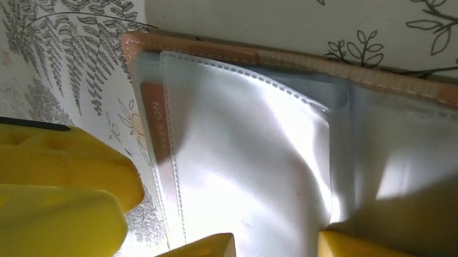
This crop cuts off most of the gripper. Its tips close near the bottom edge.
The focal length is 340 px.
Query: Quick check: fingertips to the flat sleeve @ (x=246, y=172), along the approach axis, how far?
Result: 15 mm
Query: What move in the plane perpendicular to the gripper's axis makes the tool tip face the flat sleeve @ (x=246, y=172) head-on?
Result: left by 9 mm, up by 15 mm
